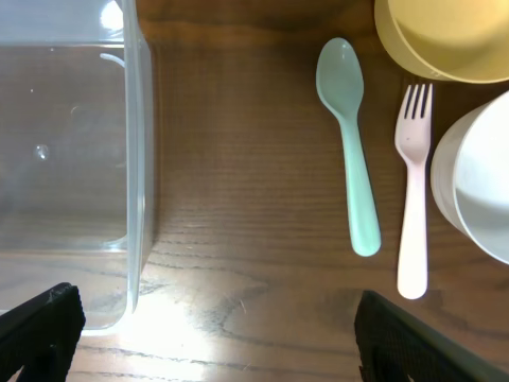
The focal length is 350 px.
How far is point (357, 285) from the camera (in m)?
0.270
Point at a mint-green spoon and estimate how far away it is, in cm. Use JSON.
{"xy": [352, 159], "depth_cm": 25.5}
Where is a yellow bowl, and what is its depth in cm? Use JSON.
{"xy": [461, 38], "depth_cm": 24.6}
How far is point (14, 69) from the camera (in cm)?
25.7
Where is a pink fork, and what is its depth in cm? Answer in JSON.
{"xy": [414, 191], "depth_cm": 25.7}
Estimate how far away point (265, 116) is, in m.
0.258
